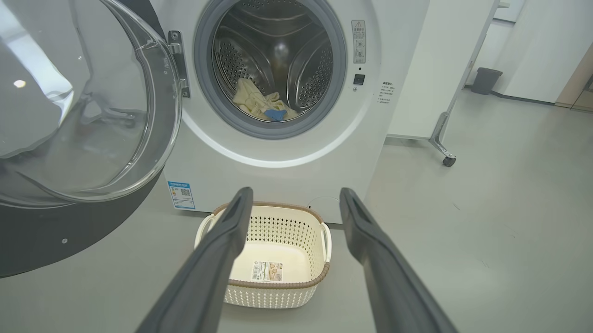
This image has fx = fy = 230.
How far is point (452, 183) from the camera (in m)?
1.05
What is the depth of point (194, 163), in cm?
62.4
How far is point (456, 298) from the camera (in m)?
0.58
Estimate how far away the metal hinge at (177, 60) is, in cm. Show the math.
Actual size ≈ 13.8 cm
Edges: (173, 30), (183, 96)
Apparent size = √((183 − 173)² + (96 − 30)²) = 67 px
Depth = focal length × actual size / apparent size = 230 × 13.8 / 67 = 47.4 cm
